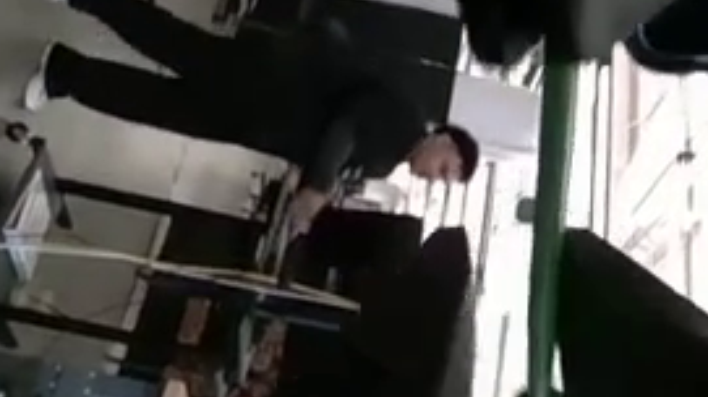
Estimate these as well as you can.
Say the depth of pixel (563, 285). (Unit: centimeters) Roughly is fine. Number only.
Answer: 10
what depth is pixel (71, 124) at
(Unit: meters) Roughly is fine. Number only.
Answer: 3.79
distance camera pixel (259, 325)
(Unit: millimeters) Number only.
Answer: 3137
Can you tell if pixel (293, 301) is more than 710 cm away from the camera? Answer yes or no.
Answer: No
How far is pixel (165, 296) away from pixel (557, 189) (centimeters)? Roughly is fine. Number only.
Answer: 335
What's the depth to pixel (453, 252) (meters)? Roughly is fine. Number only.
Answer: 0.10
